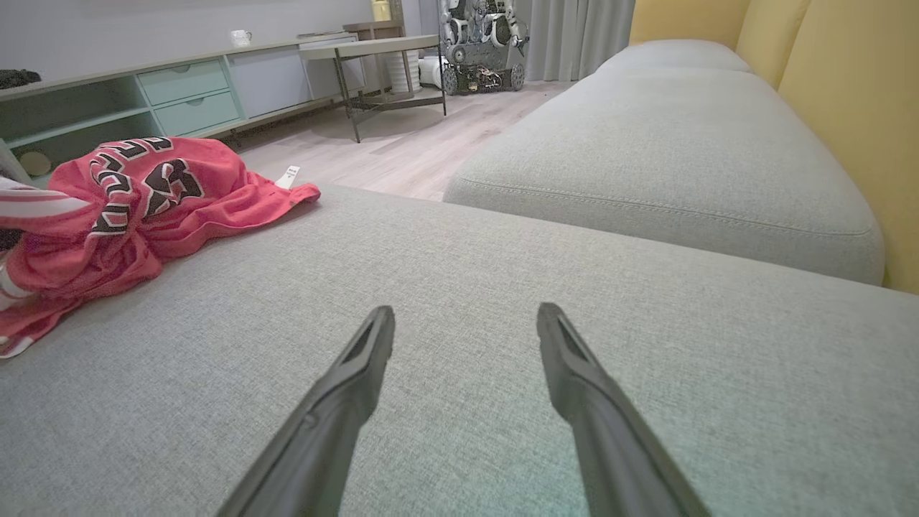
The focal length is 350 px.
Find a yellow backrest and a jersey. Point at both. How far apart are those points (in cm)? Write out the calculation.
Yellow backrest: at (846, 107), depth ≈ 56.8 cm
Jersey: at (143, 194), depth ≈ 27.0 cm
Offset across the image ≈ 94.8 cm
Depth offset = 56.8 − 27.0 = 29.8 cm
Total distance = √(offset across the image² + depth offset²) = √(94.8² + 29.8²) = 99.4 cm
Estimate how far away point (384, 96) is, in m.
2.97
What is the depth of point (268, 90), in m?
2.05
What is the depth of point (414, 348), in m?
0.20
